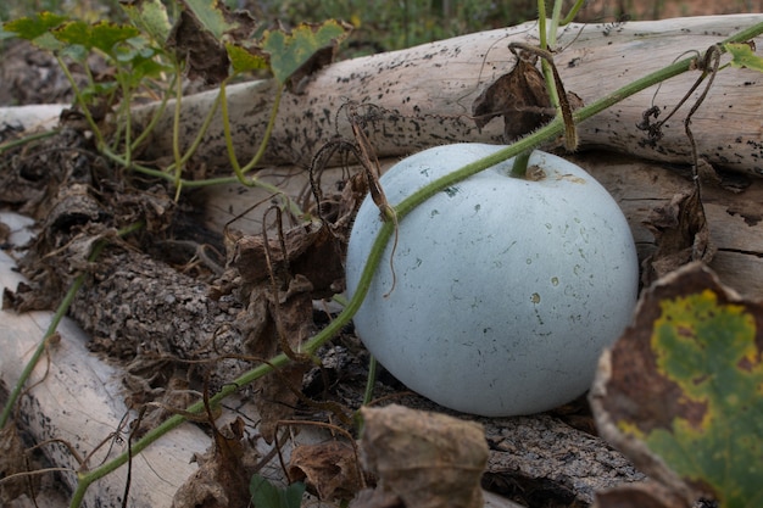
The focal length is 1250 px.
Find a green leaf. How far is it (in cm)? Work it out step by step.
Position in the image: (300, 45)
Opposite edges: (271, 60), (345, 24)
Size in the image = √((345 - 271)² + (60 - 24)²) = 82 px
Real size ≈ 8.9 cm
Distance from the camera = focal length × real size / size in the image = 1250 × 8.9 / 82 = 135.7 cm
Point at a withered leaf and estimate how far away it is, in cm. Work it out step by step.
Position in the image: (269, 344)
Opposite edges: (271, 441), (293, 278)
Size in the image = √((293 - 271)² + (441 - 278)²) = 164 px
Real size ≈ 13.9 cm
Distance from the camera = focal length × real size / size in the image = 1250 × 13.9 / 164 = 105.9 cm
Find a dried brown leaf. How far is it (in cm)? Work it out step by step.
Position in the image: (678, 235)
Opposite edges: (647, 285), (699, 188)
Size in the image = √((699 - 647)² + (285 - 188)²) = 110 px
Real size ≈ 9.3 cm
Distance from the camera = focal length × real size / size in the image = 1250 × 9.3 / 110 = 105.7 cm
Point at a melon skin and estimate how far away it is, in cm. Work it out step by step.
Position in the image: (495, 283)
Opposite edges: (349, 288), (636, 275)
Size in the image = √((636 - 349)² + (288 - 275)²) = 287 px
Real size ≈ 23.1 cm
Distance from the camera = focal length × real size / size in the image = 1250 × 23.1 / 287 = 100.6 cm
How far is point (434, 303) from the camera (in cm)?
99.1
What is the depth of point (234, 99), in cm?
150.5
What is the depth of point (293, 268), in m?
1.081
